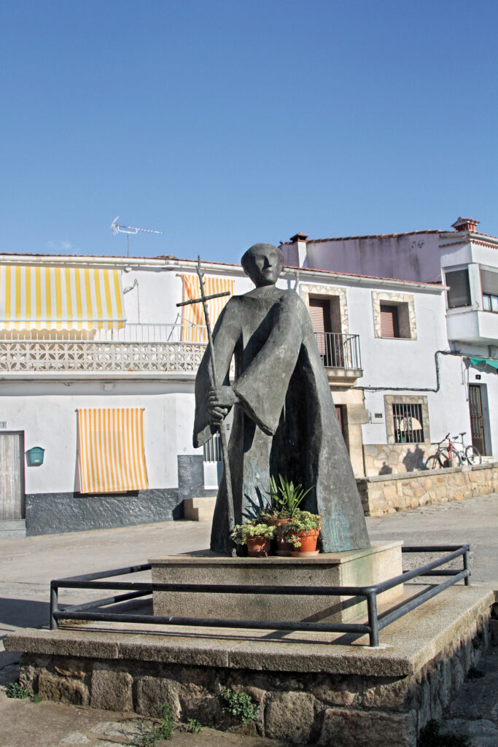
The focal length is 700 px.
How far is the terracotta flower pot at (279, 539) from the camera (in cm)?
391.2
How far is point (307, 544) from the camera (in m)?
3.869
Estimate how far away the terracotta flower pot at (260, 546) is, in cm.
396.1
